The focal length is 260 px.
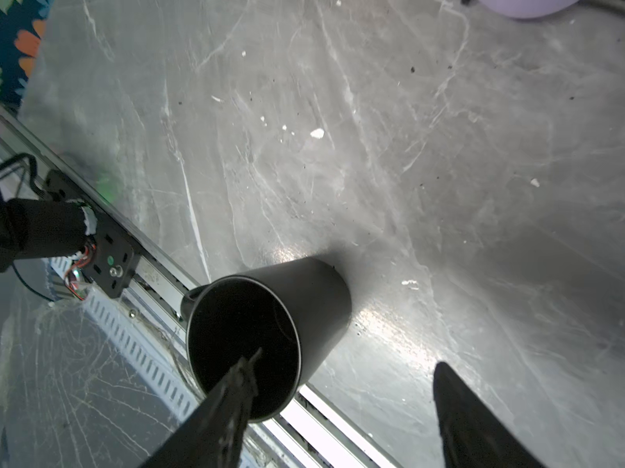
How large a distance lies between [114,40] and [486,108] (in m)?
0.44

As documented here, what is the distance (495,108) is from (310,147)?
15.2 cm

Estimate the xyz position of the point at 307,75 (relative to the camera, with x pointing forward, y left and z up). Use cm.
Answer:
(24.5, 0.4, 14.1)

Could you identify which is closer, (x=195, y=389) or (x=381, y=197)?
(x=381, y=197)

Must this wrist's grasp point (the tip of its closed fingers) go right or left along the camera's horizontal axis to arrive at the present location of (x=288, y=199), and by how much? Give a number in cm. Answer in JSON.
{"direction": "left", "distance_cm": 3.0}

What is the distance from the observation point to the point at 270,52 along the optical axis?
0.858ft

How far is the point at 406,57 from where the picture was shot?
20.7 centimetres

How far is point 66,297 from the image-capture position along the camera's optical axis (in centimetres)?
38.6

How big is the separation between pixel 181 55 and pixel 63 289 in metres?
0.32

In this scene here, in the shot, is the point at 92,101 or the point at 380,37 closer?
the point at 380,37

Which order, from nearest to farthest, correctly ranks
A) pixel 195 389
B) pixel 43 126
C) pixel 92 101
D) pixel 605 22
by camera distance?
pixel 605 22, pixel 195 389, pixel 92 101, pixel 43 126

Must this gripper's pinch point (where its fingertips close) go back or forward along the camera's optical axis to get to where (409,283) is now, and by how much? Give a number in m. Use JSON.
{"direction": "forward", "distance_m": 0.114}

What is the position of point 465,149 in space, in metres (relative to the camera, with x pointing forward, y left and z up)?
(0.190, -0.118, 0.061)

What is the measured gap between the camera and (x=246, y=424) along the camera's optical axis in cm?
9.9

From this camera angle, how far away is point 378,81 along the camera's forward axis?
0.713ft

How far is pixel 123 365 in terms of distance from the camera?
0.34 m

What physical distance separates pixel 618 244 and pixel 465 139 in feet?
0.39

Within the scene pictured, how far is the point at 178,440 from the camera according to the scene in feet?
0.22

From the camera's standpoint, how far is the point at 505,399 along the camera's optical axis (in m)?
0.18

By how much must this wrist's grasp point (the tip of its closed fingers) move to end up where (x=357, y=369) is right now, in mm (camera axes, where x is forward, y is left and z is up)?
(133, -31, -62)

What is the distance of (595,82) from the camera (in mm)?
155

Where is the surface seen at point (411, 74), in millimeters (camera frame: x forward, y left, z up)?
(206, -82, 124)

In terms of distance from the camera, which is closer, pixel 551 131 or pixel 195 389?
pixel 551 131

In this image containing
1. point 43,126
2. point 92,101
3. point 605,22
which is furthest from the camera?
point 43,126

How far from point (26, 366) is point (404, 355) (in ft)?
1.72

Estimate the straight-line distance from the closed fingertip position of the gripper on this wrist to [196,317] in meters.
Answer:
0.11

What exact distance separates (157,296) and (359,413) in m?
0.26
